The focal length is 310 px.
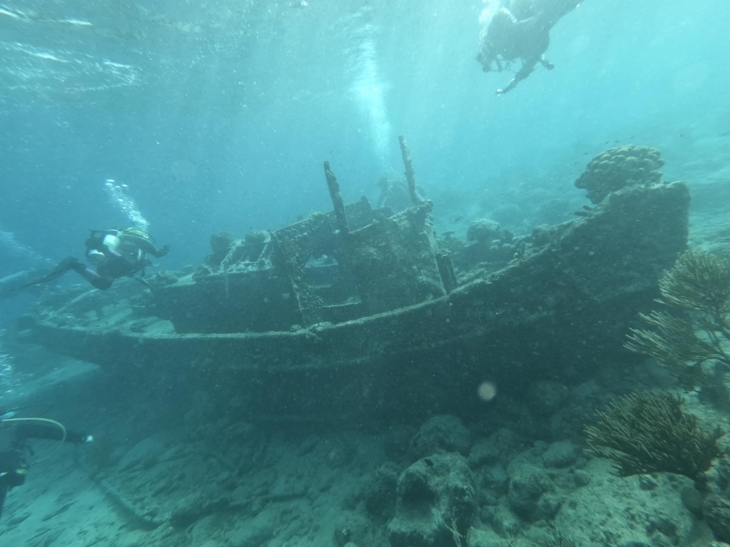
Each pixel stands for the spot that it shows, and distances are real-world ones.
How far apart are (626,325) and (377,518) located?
542 cm

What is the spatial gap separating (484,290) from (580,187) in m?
5.32

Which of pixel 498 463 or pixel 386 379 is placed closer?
pixel 498 463

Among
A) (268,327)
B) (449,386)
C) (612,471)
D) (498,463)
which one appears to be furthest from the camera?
(268,327)

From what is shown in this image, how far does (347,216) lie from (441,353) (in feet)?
26.6

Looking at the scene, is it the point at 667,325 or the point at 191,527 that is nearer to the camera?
the point at 667,325

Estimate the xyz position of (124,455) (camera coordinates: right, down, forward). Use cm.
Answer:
(-774, 588, 1010)

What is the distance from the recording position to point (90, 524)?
26.0 ft

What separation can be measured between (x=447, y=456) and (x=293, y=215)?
52477mm

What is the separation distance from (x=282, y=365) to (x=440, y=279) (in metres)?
4.53

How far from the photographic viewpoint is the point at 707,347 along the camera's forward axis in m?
4.00

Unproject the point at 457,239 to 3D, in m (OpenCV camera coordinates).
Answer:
(4.82, -1.73, 16.30)

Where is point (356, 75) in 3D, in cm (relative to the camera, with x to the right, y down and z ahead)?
(-119, -2661, 4251)

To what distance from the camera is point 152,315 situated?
617 inches

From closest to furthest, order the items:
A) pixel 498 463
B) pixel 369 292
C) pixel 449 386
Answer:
pixel 498 463
pixel 449 386
pixel 369 292

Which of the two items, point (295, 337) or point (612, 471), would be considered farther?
point (295, 337)

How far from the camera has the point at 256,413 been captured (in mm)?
8619

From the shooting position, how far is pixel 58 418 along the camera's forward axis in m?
13.3

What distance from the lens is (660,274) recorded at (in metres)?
5.16

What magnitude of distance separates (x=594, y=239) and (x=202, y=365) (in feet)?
31.3

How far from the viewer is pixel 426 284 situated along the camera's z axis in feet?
25.5

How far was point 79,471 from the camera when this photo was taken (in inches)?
406

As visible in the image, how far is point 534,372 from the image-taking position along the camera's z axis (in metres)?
5.90
